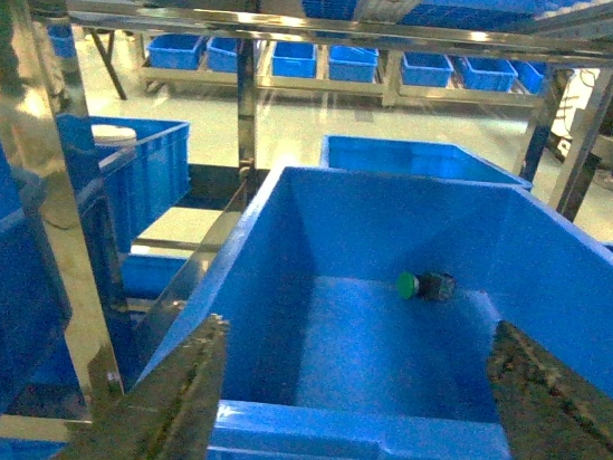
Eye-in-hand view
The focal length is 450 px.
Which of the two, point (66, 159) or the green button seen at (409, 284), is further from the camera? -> the green button seen at (409, 284)
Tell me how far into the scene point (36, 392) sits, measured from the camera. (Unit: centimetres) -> 43 cm
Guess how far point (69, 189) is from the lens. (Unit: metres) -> 0.29 m
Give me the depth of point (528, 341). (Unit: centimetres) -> 9 cm
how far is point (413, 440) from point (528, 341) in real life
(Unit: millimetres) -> 127 mm
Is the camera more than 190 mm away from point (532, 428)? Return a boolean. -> false
